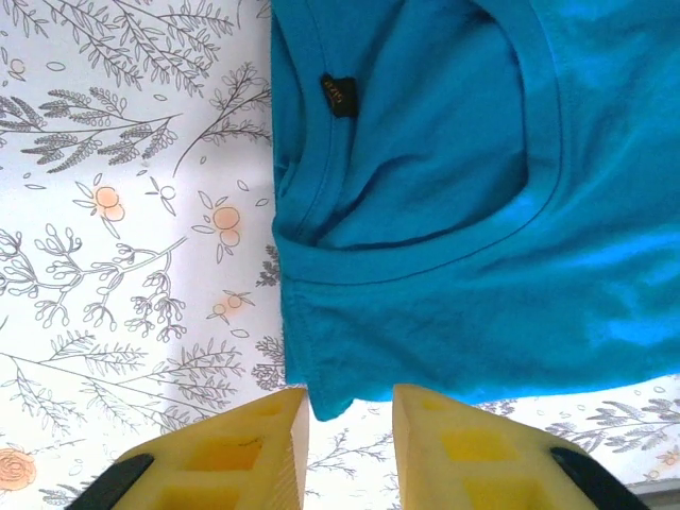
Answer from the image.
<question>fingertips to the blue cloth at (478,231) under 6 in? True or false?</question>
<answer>true</answer>
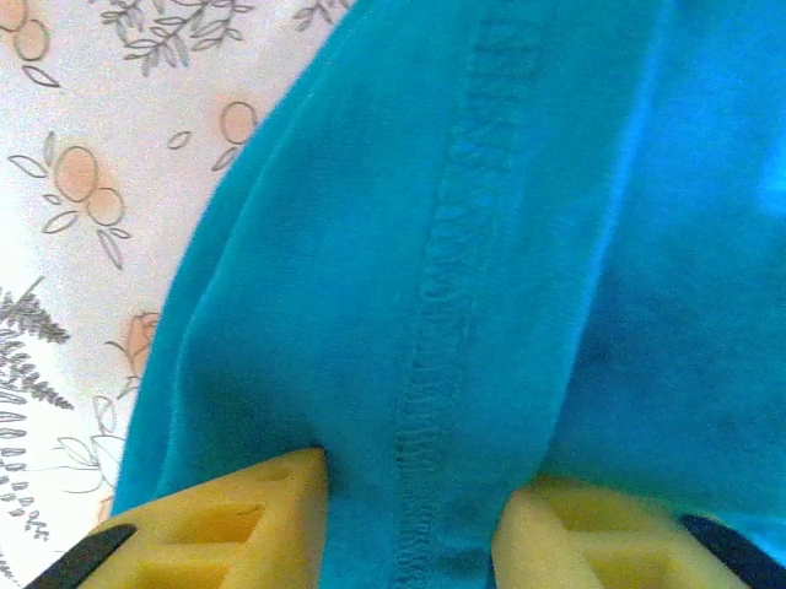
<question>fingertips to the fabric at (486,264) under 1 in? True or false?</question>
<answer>false</answer>
